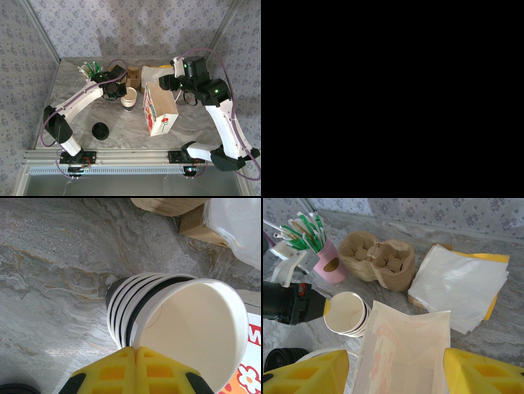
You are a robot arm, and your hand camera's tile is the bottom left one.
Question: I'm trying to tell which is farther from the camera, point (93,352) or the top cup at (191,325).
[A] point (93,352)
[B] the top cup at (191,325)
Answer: A

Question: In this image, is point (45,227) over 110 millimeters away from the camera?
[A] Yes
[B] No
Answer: A

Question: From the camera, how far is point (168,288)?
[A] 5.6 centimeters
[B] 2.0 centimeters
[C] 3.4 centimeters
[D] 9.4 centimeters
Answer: D

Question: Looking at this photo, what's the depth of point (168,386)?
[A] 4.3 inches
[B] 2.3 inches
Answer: B

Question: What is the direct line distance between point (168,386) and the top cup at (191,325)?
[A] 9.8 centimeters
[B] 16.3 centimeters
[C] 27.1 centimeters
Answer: A

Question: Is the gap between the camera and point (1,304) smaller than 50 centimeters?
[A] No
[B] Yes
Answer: B

